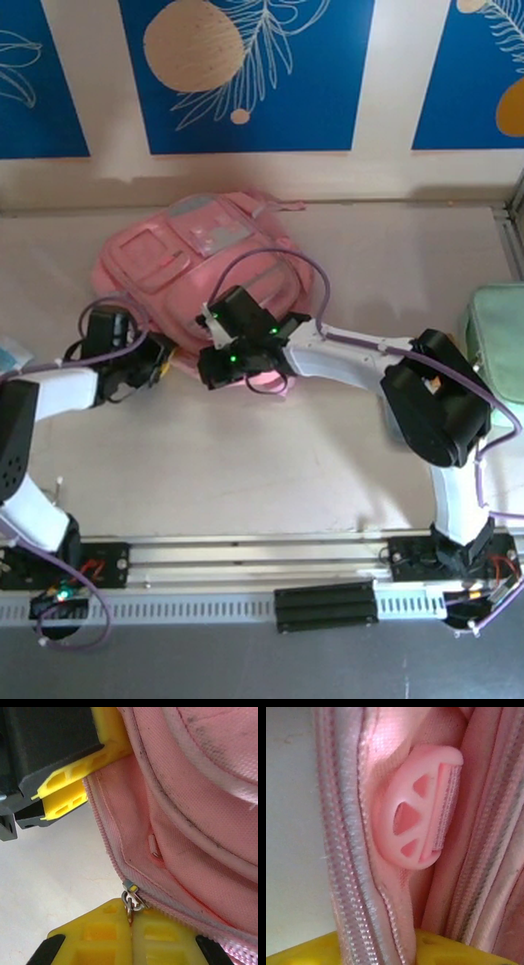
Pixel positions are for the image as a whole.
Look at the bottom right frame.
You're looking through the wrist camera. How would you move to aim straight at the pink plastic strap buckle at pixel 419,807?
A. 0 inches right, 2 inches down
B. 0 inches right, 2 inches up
B
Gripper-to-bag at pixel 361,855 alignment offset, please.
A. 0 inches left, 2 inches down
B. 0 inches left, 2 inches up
B
